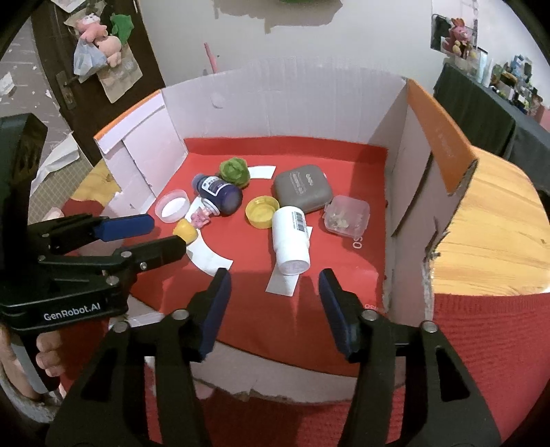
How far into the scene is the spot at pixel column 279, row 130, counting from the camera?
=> 21.6 centimetres
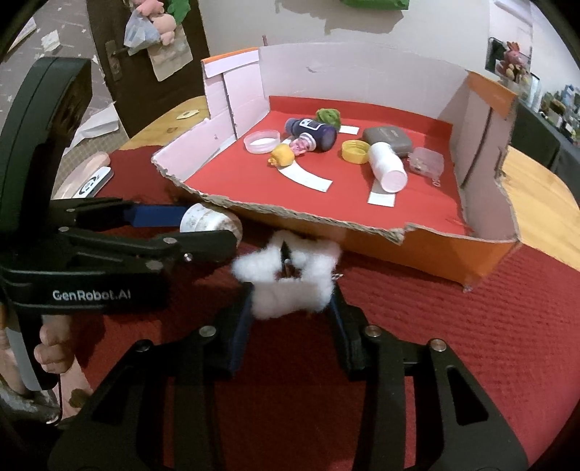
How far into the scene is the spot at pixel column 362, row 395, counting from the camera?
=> 8.7 centimetres
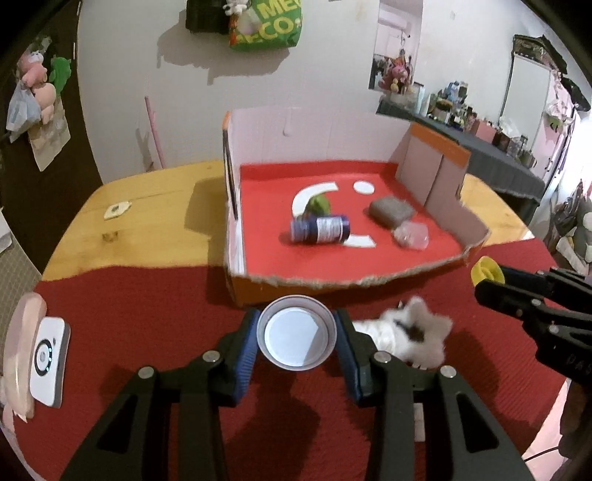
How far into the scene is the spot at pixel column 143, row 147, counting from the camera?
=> 101.0 centimetres
